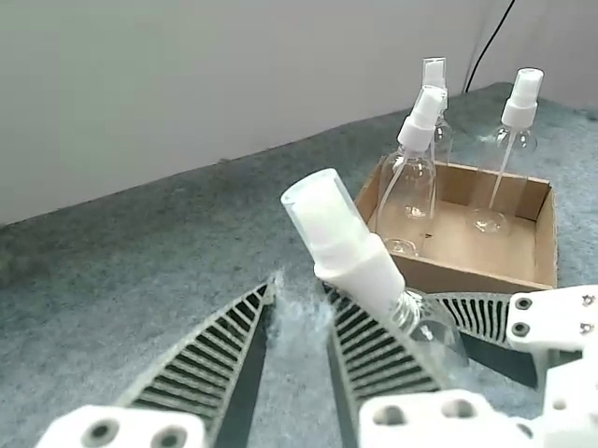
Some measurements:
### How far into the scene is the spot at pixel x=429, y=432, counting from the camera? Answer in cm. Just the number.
7.2

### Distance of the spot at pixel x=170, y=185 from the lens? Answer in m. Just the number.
0.506

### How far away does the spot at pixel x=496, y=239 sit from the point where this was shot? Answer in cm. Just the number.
39.7

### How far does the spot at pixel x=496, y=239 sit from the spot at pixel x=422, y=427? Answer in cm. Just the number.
36.4

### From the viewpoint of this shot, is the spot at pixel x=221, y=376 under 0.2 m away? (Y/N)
Y

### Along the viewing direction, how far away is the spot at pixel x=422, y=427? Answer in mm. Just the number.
73

